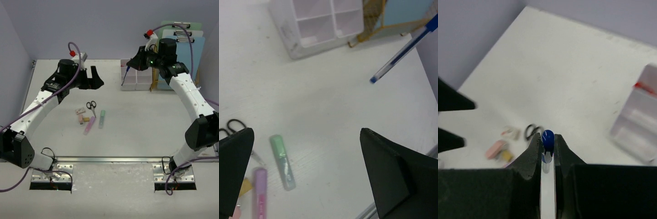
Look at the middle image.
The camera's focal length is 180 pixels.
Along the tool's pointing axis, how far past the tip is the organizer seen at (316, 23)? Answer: 321 millimeters
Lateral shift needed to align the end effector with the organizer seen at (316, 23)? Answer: Right by 14 millimeters
